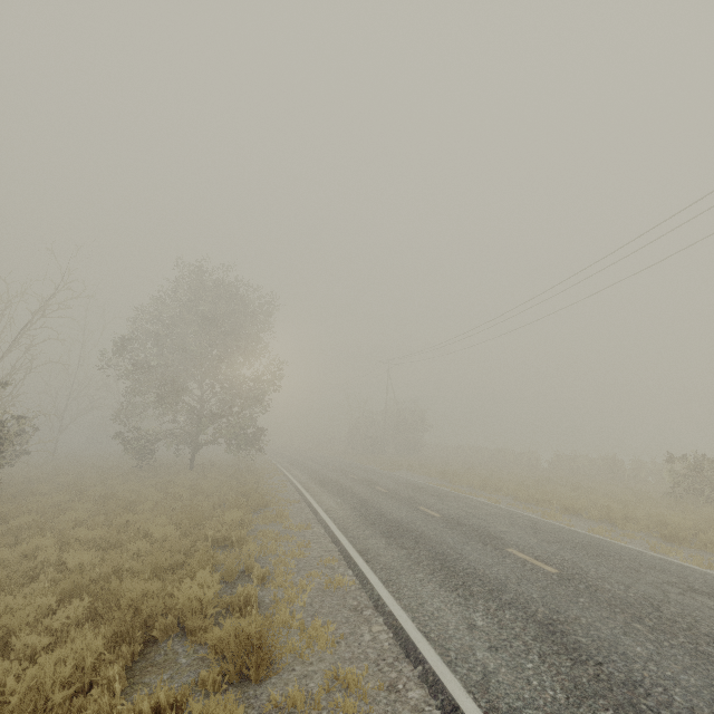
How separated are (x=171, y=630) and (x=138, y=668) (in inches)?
28.0

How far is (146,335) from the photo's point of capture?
25.4m

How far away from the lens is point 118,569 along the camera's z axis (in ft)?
24.2

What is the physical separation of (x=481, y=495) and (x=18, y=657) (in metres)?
16.4

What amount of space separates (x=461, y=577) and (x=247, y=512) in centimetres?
769

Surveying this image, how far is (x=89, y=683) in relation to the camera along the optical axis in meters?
4.48

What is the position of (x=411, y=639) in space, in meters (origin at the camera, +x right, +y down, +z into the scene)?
(0.77, 4.05, 5.11)

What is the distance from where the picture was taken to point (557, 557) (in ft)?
26.8

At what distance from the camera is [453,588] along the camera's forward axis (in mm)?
6590

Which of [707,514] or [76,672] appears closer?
[76,672]

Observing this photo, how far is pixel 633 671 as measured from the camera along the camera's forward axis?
4293 millimetres

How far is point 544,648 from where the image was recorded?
4.77 m

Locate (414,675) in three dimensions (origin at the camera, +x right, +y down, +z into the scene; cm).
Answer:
(73, 403, 451)

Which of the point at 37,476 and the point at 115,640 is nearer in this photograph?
the point at 115,640

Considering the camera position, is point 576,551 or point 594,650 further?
point 576,551

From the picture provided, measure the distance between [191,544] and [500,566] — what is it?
24.6ft

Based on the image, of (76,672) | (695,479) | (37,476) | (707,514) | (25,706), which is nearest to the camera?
(25,706)

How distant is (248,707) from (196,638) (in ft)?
5.36

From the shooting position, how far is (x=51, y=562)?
26.2 ft

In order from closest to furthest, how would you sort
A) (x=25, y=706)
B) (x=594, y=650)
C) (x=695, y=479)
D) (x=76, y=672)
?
(x=25, y=706) < (x=76, y=672) < (x=594, y=650) < (x=695, y=479)
